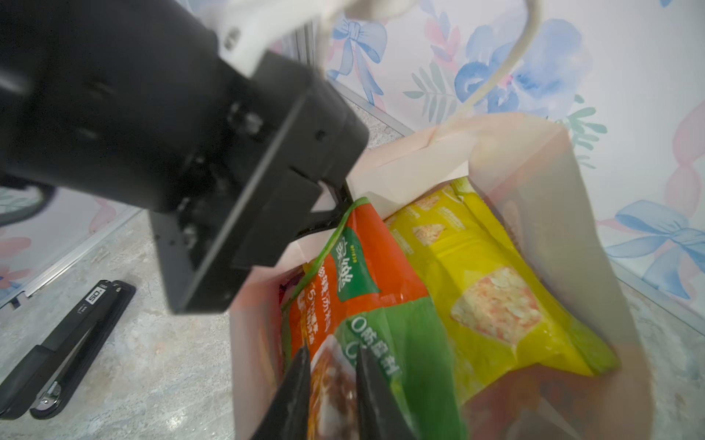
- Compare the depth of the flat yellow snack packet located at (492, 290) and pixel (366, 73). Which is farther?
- Checking the flat yellow snack packet located at (492, 290) against pixel (366, 73), the farther from the camera turns out to be pixel (366, 73).
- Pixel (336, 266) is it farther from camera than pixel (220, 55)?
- yes
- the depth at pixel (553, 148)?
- The picture puts pixel (553, 148) at a depth of 13.3 centimetres.
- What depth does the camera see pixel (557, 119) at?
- The camera sees pixel (557, 119) at a depth of 33.8 centimetres.
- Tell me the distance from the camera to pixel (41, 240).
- The distance from the camera to pixel (41, 240) is 38.8 centimetres.
